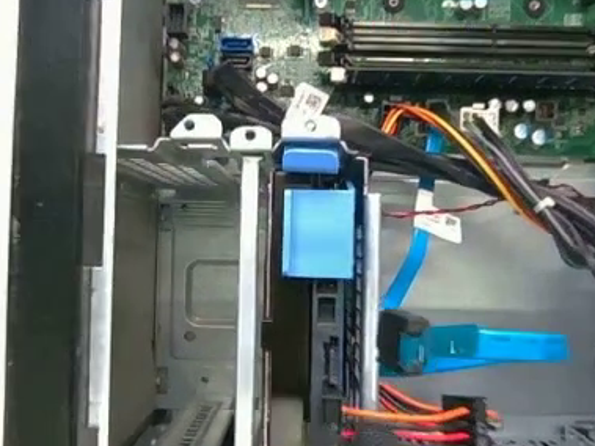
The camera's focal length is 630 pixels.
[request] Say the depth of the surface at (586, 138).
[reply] In camera coordinates, the surface at (586, 138) has a depth of 32.8 cm.
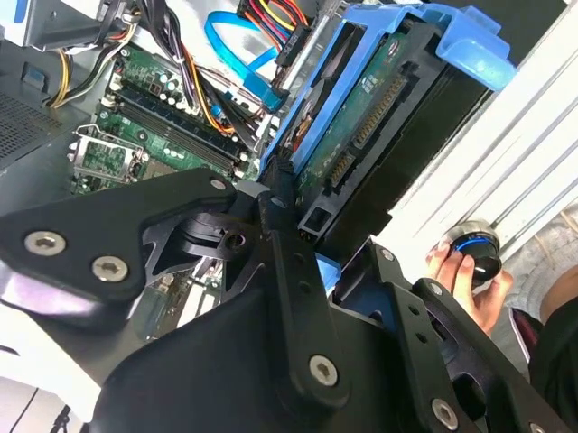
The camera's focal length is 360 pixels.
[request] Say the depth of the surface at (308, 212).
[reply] In camera coordinates, the surface at (308, 212) has a depth of 12.1 cm.
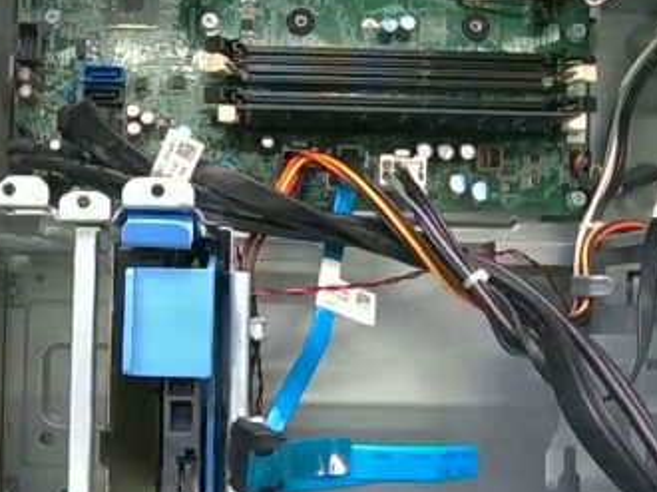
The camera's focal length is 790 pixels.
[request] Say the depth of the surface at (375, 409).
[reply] In camera coordinates, the surface at (375, 409) has a depth of 35.2 cm.
